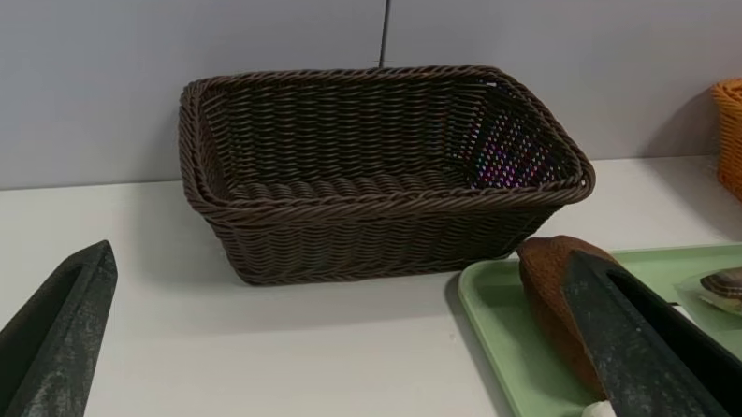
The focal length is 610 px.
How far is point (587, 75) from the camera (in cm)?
57.5
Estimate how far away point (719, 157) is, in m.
0.648
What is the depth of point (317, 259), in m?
0.460
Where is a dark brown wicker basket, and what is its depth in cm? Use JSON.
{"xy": [385, 172], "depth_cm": 59.2}
